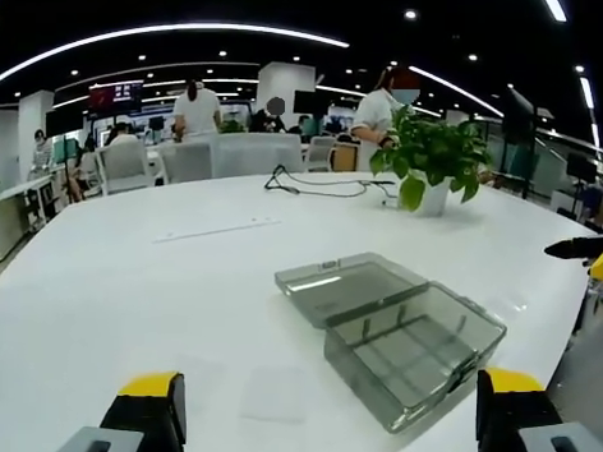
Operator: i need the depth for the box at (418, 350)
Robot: 24.3 cm
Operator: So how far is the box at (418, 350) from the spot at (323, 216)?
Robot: 44.6 cm
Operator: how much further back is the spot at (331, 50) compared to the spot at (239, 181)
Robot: 347.8 cm
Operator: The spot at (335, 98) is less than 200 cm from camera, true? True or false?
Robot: false
